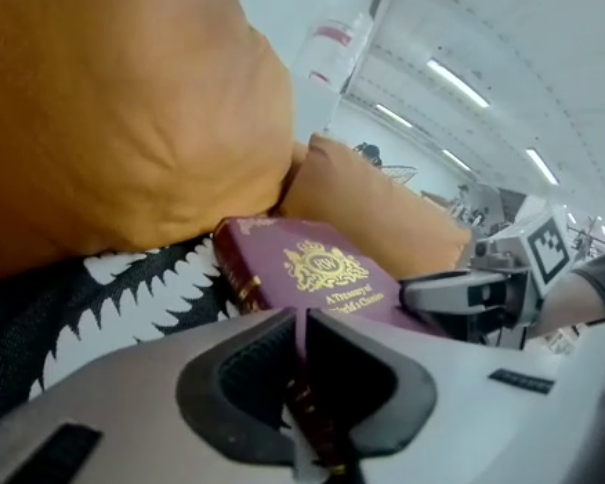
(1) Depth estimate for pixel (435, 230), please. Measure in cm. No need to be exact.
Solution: 36cm from the camera.
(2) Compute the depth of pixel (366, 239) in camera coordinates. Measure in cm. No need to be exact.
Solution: Around 34cm.
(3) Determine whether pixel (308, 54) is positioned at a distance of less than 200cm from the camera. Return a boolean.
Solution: true
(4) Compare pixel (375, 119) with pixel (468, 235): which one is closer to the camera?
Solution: Pixel (468, 235), I think.
